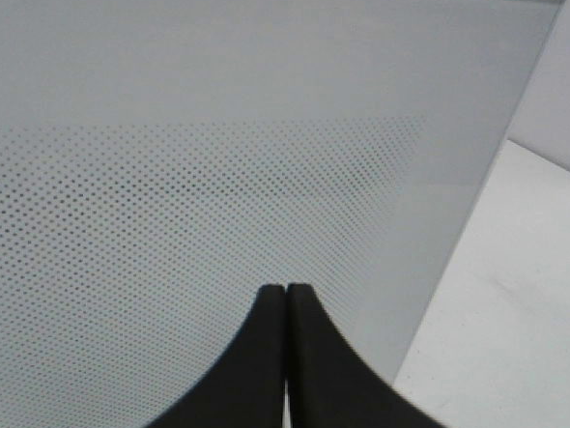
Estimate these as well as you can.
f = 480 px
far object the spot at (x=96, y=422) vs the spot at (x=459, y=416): the spot at (x=459, y=416)
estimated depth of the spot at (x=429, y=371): 35 cm
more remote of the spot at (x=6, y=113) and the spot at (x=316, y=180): the spot at (x=316, y=180)
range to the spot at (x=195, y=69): 14 cm
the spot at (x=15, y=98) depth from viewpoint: 13 cm
